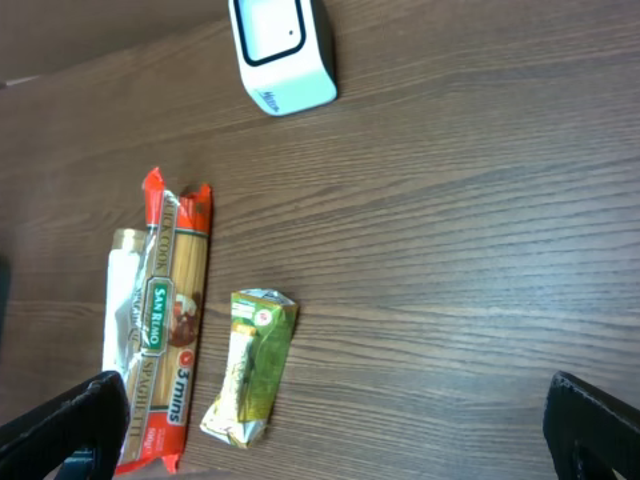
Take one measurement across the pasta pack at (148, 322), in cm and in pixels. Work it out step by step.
Real size ≈ 10.4 cm
Edge pixels: (106, 318), (198, 327)
Apparent size = √((198 − 106)² + (327 − 318)²) = 92 px
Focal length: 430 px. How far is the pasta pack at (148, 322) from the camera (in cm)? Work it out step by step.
Depth = focal length × real size / apparent size = 430 × 10.4 / 92 = 48.6 cm
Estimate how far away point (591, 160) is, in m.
0.347
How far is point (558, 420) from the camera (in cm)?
8.9
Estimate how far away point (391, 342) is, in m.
0.381
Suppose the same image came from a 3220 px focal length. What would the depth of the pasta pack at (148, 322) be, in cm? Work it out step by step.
Depth = focal length × real size / apparent size = 3220 × 10.4 / 92 = 364.0 cm
